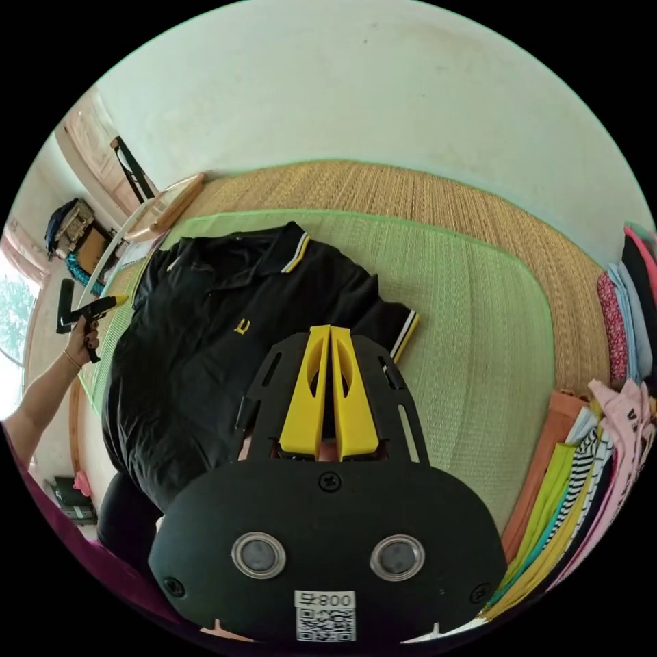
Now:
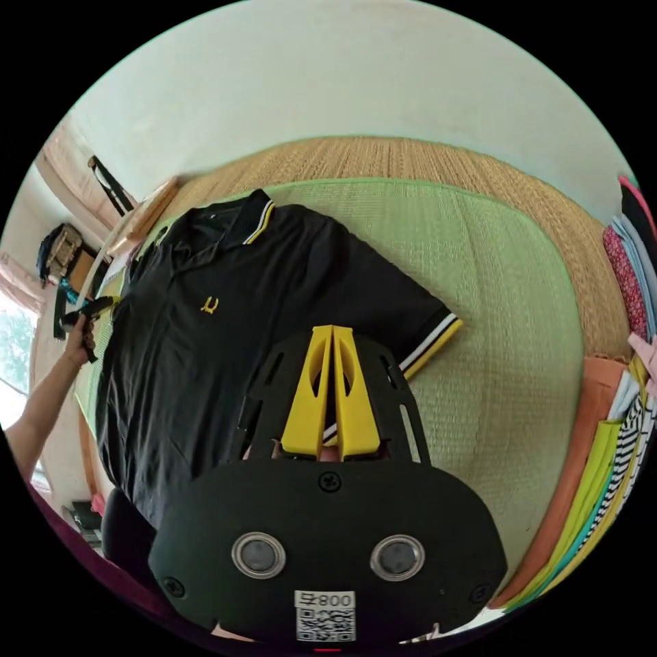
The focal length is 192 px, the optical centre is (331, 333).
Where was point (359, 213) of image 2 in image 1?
[384, 254]
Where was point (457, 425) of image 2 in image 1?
[442, 431]
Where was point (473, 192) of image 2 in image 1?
[481, 240]
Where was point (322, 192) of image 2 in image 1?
[353, 227]
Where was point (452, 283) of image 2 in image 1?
[450, 326]
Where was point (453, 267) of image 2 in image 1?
[453, 313]
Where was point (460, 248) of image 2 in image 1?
[462, 296]
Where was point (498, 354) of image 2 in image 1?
[478, 383]
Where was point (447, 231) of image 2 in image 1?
[453, 280]
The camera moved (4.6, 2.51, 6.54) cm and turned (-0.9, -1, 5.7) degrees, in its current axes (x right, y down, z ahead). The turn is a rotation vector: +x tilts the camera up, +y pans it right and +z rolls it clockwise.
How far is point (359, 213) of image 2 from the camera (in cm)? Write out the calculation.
In image 1: (384, 254)
Lens distortion: too large to triangulate
Depth by eye ≈ 26.2 cm
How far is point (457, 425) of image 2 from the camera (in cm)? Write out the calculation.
In image 1: (442, 431)
Lens distortion: too large to triangulate
Depth by eye ≈ 15.0 cm
